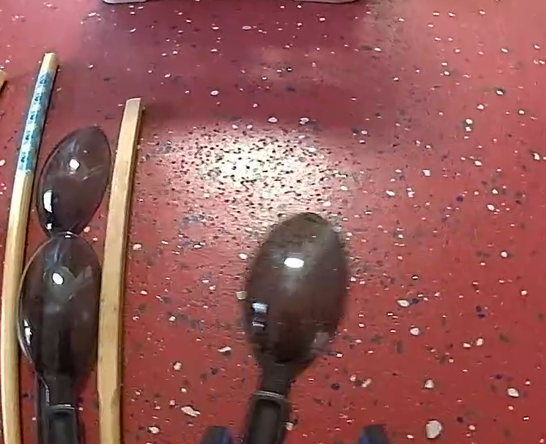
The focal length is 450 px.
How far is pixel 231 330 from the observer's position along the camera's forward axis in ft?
0.447

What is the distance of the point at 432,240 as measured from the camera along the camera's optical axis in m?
0.148

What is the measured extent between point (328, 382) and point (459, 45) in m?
0.176

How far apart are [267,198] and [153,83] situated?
0.277 feet

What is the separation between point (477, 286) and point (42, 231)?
0.528 feet

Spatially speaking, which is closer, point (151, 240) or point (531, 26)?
point (151, 240)

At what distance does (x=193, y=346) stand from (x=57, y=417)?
0.165 ft

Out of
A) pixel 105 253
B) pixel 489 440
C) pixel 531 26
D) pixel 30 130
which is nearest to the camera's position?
pixel 489 440

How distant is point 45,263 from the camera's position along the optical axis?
0.477 feet

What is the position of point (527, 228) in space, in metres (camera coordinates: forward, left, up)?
(0.150, -0.094, 0.002)

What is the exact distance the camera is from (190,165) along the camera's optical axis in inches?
6.65

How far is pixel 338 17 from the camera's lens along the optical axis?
0.213 meters

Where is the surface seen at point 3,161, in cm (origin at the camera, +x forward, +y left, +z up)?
(18.2, 12.3, 3.5)

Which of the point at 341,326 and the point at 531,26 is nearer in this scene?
the point at 341,326

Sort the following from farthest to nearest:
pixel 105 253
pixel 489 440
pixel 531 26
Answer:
pixel 531 26 > pixel 105 253 > pixel 489 440

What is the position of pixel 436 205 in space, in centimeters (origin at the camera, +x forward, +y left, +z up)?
(15.5, -5.8, 0.8)

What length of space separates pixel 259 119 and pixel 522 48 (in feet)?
0.490

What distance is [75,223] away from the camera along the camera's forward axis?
0.158m

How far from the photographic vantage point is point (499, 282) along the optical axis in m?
0.140

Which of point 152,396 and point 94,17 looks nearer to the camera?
point 152,396

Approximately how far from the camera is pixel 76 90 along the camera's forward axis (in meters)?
0.198

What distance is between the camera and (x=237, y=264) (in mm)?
147

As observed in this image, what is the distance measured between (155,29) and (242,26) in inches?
1.78
